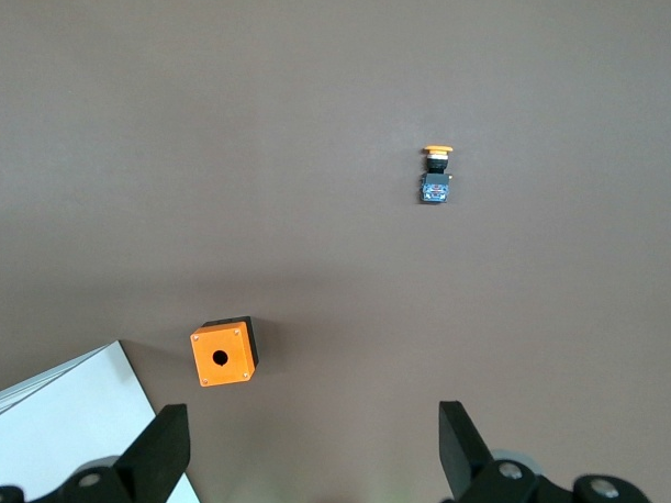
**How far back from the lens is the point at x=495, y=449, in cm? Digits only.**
65.9

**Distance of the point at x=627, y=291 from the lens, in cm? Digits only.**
62.0

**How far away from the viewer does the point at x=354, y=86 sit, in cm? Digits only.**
59.9

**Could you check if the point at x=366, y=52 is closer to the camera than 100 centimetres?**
yes

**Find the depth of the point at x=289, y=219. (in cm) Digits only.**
62.6

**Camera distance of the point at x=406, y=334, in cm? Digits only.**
64.0

